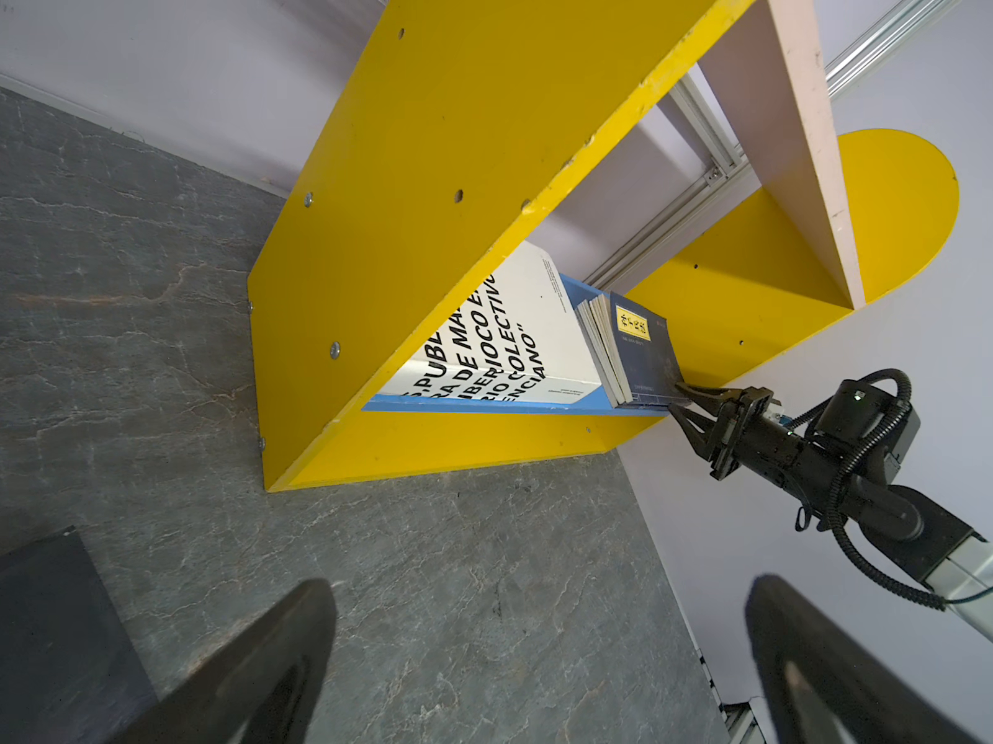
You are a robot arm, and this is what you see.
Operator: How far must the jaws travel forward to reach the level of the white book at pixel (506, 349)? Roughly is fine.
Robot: 23 cm.
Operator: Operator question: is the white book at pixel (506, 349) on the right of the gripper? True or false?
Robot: False.
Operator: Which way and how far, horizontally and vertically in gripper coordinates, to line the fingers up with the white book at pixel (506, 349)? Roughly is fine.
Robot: 2 cm to the left and 5 cm down.
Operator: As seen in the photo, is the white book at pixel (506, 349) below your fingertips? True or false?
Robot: False.
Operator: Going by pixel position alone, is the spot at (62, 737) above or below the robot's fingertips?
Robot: Below.
